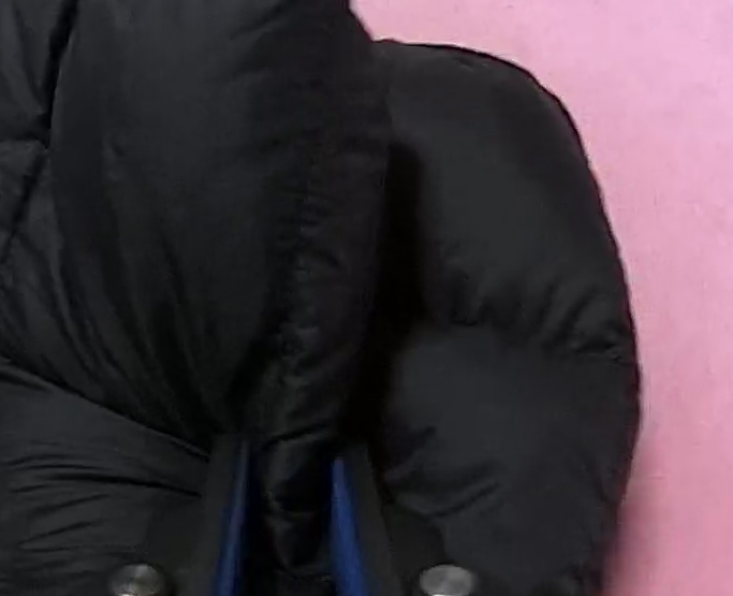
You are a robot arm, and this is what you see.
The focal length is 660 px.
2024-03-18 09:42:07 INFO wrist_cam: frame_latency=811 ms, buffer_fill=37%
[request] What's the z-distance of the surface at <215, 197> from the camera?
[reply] Somewhere near 0.117 m.
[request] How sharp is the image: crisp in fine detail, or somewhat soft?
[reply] The image is somewhat soft, with little fine detail.
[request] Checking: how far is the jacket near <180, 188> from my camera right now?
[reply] It's roughly 0.118 m from the lens.
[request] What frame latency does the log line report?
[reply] 811 ms
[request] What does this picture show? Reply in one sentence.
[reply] A gripper with blue-lined jaws is positioned around a fold of a puffy black padded garment, which lies against a pink surface.
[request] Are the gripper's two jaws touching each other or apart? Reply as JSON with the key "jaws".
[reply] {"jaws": "apart"}
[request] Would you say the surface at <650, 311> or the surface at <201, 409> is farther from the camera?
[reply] The surface at <650, 311> is the more distant one.
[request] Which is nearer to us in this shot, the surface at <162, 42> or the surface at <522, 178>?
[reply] Closer: the surface at <162, 42>
